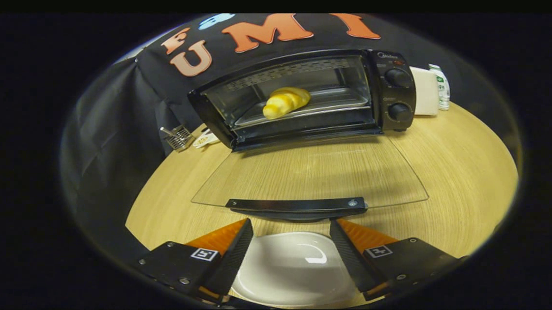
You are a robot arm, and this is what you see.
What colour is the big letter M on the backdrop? The letter M is orange.
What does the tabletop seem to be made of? Light-coloured wood
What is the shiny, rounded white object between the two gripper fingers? It is a plate.
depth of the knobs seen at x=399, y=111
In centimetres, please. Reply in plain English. Along the camera's viewing axis, the knobs seen at x=399, y=111 is 17.8 centimeters out.
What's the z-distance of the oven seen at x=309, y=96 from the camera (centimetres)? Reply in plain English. The range from the camera to the oven seen at x=309, y=96 is 29.9 centimeters.
